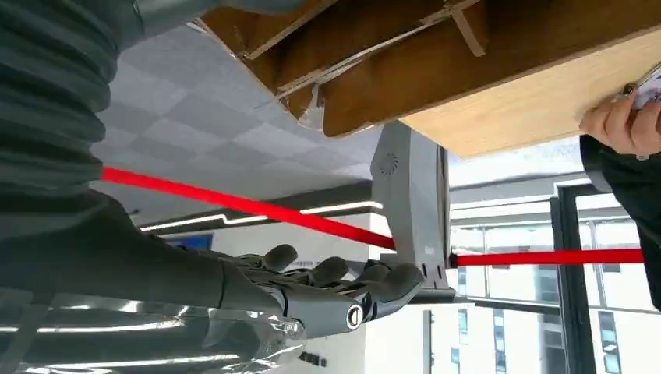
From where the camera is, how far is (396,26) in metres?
0.141

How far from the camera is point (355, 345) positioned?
10.339 ft

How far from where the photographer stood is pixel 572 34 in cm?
11.7

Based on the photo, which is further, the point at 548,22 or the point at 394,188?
the point at 394,188

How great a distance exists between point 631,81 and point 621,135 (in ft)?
0.202

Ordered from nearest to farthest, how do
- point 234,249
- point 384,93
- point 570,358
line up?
point 384,93
point 570,358
point 234,249

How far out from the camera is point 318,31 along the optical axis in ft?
0.593

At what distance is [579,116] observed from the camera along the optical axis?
1.442 feet

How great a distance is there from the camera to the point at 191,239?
6.427 meters

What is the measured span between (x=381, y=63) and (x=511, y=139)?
0.420 m

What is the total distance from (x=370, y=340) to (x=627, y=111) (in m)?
3.170

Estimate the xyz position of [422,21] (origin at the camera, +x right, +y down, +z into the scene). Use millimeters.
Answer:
(36, -66, 132)

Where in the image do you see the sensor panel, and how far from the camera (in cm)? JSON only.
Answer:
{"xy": [409, 195], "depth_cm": 128.7}

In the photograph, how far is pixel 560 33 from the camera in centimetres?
12.0

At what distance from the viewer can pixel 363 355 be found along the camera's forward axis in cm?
306.2

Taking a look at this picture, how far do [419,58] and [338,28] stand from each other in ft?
0.142

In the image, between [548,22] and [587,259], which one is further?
[587,259]

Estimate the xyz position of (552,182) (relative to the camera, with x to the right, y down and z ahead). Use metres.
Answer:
(1.946, -0.061, 2.944)
